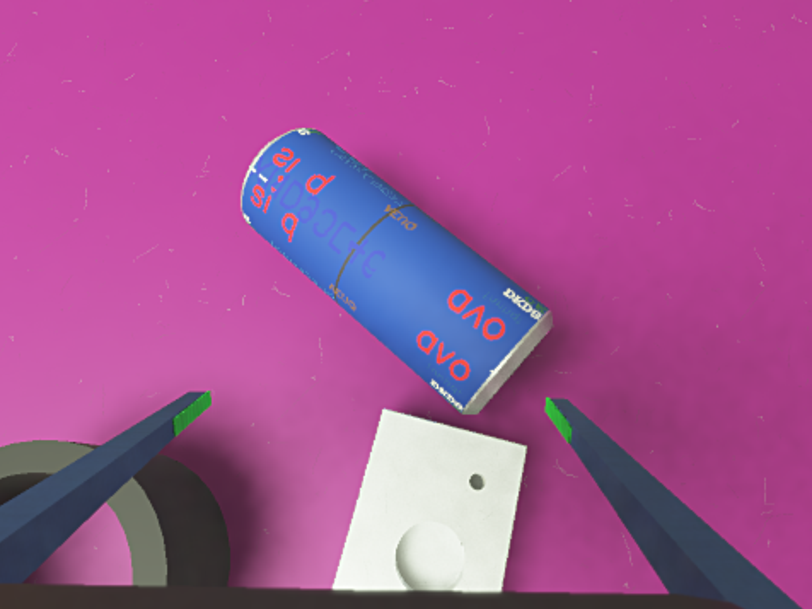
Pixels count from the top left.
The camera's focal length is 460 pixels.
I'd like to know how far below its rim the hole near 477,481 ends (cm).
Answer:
0.7 centimetres
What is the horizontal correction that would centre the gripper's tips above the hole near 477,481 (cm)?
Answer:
4.3 centimetres
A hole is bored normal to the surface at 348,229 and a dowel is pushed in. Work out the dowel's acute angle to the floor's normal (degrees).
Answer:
16°
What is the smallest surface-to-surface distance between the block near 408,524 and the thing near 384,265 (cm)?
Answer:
0.5 centimetres
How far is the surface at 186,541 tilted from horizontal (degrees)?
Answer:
90°
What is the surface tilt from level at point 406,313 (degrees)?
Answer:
38°
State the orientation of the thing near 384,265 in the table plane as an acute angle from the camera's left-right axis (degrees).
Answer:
43°
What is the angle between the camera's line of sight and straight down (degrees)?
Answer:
22°
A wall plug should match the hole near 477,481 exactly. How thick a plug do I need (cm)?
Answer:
0.6 centimetres
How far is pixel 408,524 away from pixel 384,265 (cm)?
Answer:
9.5 centimetres
